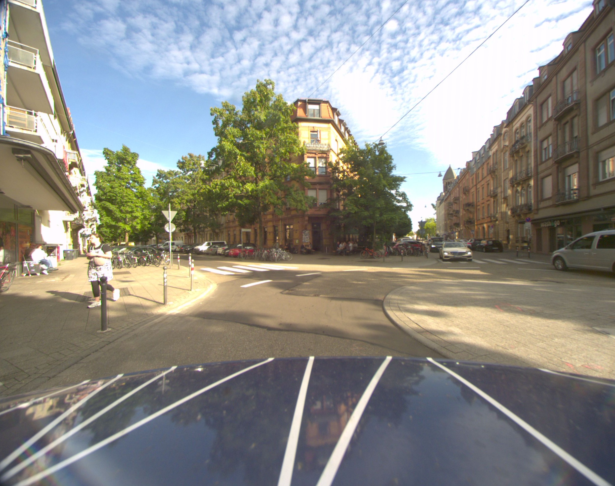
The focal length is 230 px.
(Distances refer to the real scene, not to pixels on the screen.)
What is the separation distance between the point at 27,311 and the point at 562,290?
46.8ft

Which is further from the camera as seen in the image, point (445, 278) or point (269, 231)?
point (269, 231)

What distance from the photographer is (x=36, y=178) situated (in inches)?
241

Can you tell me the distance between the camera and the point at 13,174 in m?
6.26

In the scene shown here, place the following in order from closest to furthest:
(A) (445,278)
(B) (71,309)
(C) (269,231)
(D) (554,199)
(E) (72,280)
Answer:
(B) (71,309) < (A) (445,278) < (E) (72,280) < (D) (554,199) < (C) (269,231)

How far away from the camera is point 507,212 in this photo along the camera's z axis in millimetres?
29717

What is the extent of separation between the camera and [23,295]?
24.6 ft

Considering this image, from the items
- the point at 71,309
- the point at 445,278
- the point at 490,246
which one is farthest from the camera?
the point at 490,246

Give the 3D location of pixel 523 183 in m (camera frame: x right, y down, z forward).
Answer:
(23.76, -6.52, 24.66)

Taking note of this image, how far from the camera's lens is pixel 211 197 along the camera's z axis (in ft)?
74.7

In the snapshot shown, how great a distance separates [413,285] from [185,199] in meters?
36.4

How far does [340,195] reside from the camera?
28.9m

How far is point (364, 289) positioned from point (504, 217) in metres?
33.7

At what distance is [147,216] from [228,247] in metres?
9.53

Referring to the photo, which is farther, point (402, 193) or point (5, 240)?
point (402, 193)

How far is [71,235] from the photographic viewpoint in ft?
90.0

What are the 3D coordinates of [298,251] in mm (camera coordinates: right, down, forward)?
(-1056, 1037, 26961)

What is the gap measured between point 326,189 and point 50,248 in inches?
899

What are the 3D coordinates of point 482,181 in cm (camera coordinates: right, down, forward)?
(3055, -1069, 3939)

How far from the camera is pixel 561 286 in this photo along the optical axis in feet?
23.9

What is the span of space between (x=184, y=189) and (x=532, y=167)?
43758 millimetres

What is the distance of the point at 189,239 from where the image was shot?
63564 millimetres

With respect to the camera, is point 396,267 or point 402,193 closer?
point 396,267
